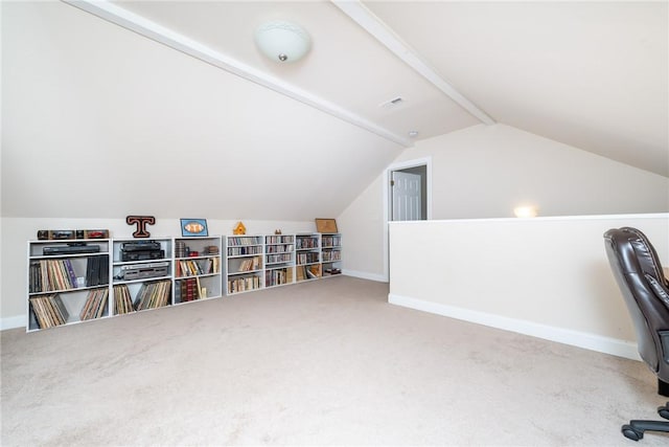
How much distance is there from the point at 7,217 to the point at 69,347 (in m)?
1.66

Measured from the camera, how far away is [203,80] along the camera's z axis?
2.39 m

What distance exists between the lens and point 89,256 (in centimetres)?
300

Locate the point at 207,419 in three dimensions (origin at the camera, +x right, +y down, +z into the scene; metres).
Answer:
(-0.66, 1.01, 1.39)

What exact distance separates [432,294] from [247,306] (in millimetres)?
2285

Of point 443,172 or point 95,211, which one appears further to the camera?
point 443,172

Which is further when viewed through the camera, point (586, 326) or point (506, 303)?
point (506, 303)

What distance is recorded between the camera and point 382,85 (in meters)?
2.67

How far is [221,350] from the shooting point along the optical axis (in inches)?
86.0

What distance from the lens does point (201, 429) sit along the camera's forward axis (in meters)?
1.32

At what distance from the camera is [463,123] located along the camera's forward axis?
3.74 m

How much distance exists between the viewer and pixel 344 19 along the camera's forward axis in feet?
5.98

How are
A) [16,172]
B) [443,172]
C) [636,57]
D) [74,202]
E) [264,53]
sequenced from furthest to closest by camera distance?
[443,172] > [74,202] > [16,172] > [264,53] > [636,57]

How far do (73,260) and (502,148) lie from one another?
548cm

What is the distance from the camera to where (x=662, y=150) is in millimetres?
2121

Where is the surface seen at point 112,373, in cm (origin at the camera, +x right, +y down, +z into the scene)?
(-152, 102, 185)

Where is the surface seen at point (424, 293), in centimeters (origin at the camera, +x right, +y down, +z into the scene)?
(107, 83, 320)

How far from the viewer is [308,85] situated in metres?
2.69

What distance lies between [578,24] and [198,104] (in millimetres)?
2788

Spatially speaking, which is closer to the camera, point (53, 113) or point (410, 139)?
point (53, 113)

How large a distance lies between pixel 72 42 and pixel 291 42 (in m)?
1.52

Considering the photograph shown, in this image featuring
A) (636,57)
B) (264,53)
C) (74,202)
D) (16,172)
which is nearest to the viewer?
(636,57)

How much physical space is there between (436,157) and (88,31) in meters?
4.16
